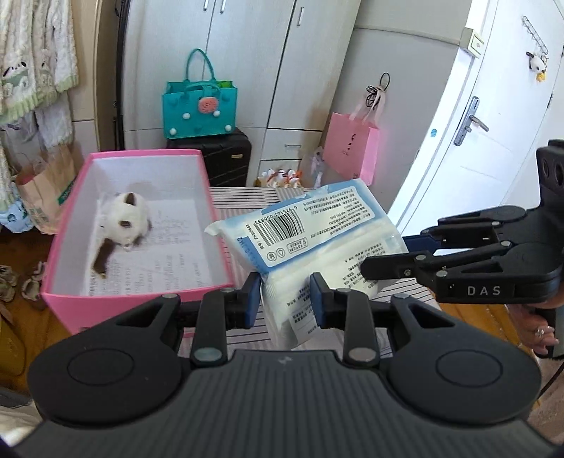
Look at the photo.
From where the picture was taken, the spot at x=169, y=239 is about 16 in away.
The spot at x=262, y=138 and the spot at x=392, y=229 are 48 in apart.
The spot at x=375, y=191 has a depth from the camera of 43 in.
The camera's distance to the spot at x=262, y=138 is greater than its distance to the spot at x=392, y=229 by 44 in.
Looking at the spot at x=259, y=284 and the spot at x=177, y=116, the camera sits closer to the spot at x=259, y=284.
The spot at x=388, y=257 appears at a camera distance of 7 in.
A string stretched from the spot at x=375, y=191 to the spot at x=388, y=257 would measure 39 in.
